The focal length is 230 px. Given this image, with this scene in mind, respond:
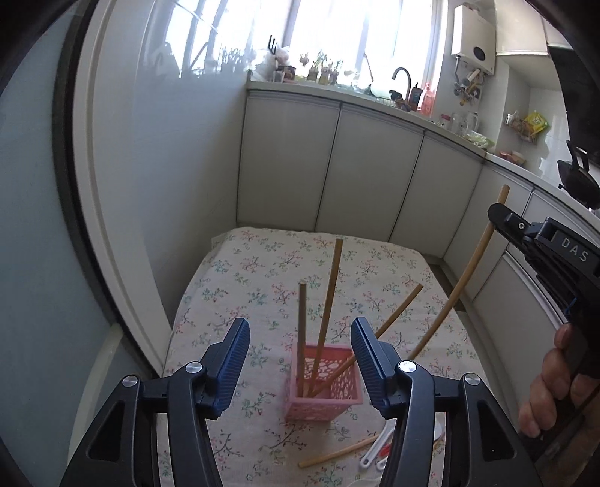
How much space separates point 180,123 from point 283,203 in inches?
28.18

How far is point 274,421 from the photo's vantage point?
0.852 feet

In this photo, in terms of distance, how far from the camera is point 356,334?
0.349 ft

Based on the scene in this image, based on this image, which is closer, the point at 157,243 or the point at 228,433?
the point at 228,433

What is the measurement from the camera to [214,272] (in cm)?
45.0

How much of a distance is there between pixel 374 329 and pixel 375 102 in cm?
90.0

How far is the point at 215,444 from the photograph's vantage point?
0.21 m

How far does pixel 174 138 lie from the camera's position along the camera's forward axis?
40.5 centimetres

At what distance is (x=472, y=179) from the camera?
927mm

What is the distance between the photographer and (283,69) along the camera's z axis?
107.8cm

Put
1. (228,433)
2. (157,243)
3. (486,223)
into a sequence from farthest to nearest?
(486,223) → (157,243) → (228,433)

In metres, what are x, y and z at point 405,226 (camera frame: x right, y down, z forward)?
(0.552, -0.195, 1.131)

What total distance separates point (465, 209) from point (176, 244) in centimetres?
136.5

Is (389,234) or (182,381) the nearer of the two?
(182,381)

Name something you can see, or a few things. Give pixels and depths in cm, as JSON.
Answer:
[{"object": "pink lattice basket", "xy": [323, 386], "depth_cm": 25.3}, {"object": "loose chopstick", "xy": [338, 454], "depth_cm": 22.8}, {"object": "flowered tablecloth", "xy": [233, 285], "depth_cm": 45.6}, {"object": "long chopstick", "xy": [463, 281], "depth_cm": 16.0}]

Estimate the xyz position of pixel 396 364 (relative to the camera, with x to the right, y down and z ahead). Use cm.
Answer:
(3.6, 3.8, 7.7)

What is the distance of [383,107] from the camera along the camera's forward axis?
0.78 meters

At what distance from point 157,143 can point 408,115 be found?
3.175 feet
